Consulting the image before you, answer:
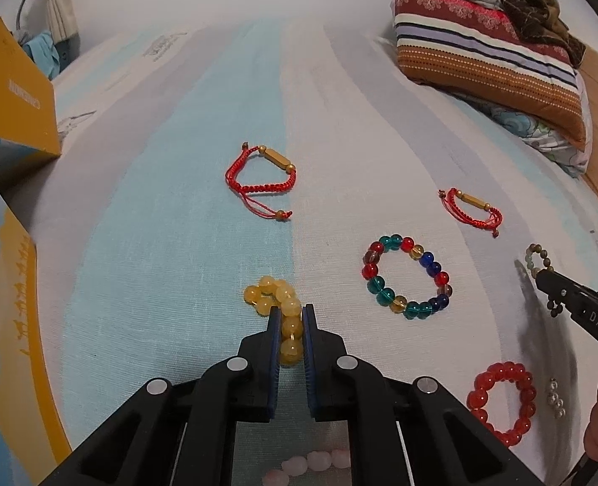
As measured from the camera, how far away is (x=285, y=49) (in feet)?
1.761

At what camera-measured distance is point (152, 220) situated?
16.5 centimetres

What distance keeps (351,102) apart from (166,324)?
1.262ft

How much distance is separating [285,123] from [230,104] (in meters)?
0.092

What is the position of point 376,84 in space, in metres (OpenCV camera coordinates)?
(0.167, -0.338, 0.458)

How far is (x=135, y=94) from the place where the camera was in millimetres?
337

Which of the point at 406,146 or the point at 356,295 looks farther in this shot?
the point at 406,146

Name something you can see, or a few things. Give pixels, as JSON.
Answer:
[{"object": "red bead bracelet", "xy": [503, 402]}, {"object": "multicolour bead bracelet", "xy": [406, 276]}, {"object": "yellow bead bracelet", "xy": [276, 296]}, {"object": "pink bead bracelet", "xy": [305, 478]}]

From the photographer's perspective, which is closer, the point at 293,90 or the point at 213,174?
the point at 213,174

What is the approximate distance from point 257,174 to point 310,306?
129mm

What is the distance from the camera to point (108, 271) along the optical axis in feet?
0.445

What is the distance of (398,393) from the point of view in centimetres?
6.6

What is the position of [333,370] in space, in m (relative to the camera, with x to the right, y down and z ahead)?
(0.011, 0.039, 0.073)

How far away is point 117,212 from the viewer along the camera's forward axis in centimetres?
16.5

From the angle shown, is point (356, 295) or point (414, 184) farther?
point (414, 184)

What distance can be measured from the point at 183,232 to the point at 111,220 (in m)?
0.067

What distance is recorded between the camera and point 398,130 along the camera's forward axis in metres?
0.311

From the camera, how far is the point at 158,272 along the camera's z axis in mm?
141
